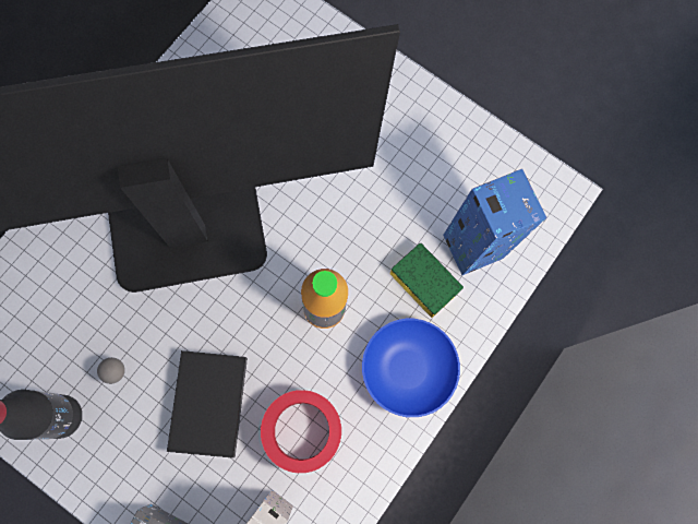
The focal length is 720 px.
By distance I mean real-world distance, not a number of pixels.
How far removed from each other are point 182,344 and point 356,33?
1.858 feet

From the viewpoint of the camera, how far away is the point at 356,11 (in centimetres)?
215.1

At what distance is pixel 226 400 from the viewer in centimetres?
99.6

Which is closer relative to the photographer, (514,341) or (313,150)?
(313,150)

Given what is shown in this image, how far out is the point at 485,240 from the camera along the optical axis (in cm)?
90.3

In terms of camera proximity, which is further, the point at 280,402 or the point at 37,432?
the point at 280,402

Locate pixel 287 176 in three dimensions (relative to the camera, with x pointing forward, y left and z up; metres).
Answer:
(0.938, 0.080, 0.111)

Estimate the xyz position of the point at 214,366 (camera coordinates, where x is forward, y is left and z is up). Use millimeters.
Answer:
(1006, 188, -145)

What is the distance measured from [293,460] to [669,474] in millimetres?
492

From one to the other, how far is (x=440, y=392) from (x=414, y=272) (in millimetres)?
173

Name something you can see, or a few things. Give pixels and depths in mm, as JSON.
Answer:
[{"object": "sponge", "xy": [425, 280], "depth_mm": 1034}, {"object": "bottle", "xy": [324, 298], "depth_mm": 895}, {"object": "box", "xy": [207, 404], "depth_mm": 994}]

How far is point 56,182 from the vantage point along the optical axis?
2.668 ft

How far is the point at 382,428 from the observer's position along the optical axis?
3.344ft

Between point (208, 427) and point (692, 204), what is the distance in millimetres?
1626

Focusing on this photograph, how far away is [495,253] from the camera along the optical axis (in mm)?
992

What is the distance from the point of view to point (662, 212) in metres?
2.04

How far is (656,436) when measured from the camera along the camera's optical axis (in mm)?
1058

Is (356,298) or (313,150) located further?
(356,298)
